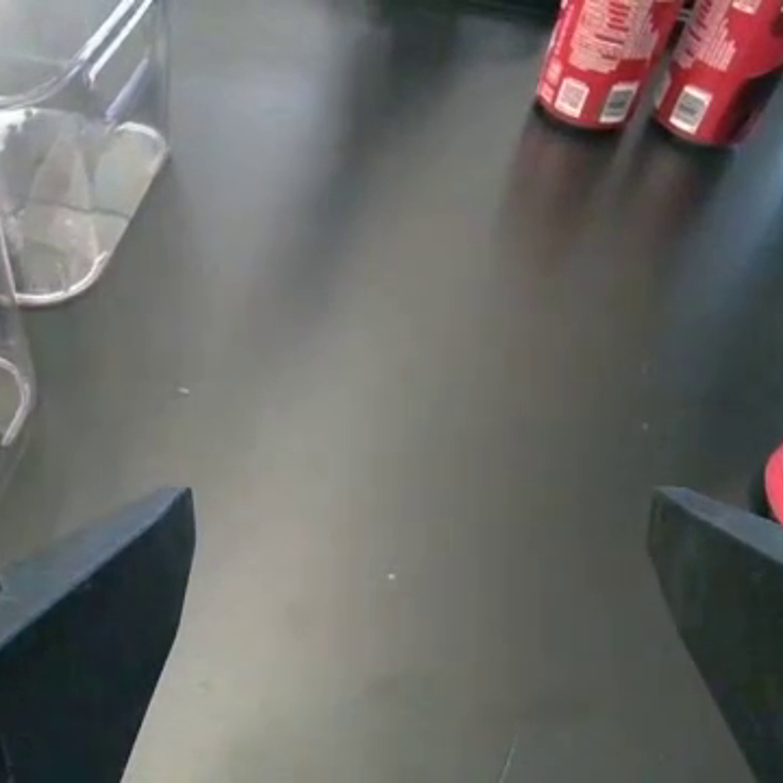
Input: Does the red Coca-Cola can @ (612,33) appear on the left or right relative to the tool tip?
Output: right
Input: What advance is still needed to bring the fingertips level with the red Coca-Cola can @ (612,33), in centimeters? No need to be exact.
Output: around 34 centimeters
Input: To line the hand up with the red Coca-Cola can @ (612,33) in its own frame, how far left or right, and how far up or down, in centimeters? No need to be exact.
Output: right by 12 centimeters and up by 11 centimeters
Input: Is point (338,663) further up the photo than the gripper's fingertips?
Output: no
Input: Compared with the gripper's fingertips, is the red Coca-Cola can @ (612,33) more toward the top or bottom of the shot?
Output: top
